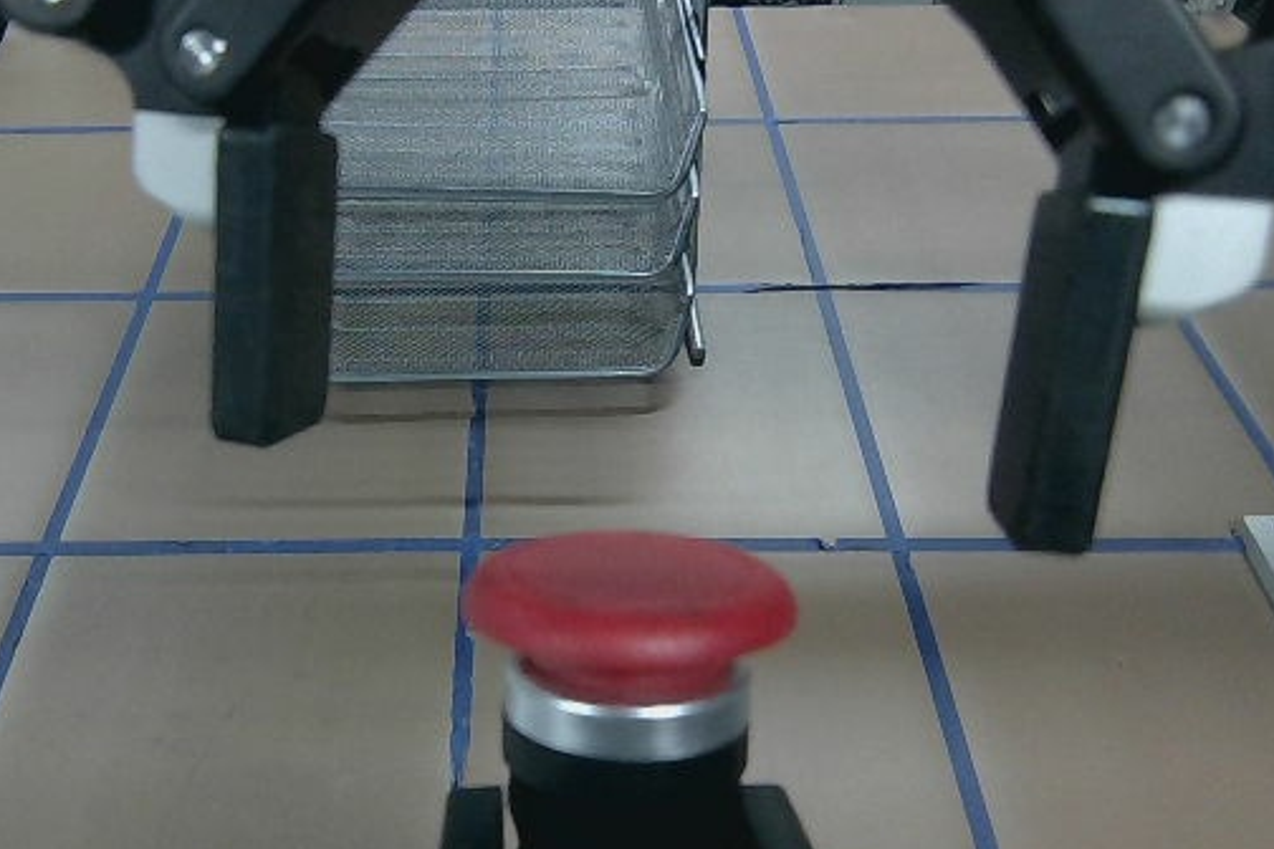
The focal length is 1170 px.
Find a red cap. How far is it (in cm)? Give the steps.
Location: (620, 617)
Edges: (466, 617), (794, 617)
Size in pixels = 794 - 466 = 328 px
True size ≈ 3.7 cm
Depth = focal length · true size / size in pixels = 1170 · 3.7 / 328 = 13.2 cm
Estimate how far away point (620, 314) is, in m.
0.790
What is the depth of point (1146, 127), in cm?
11.2
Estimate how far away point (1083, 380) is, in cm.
12.3
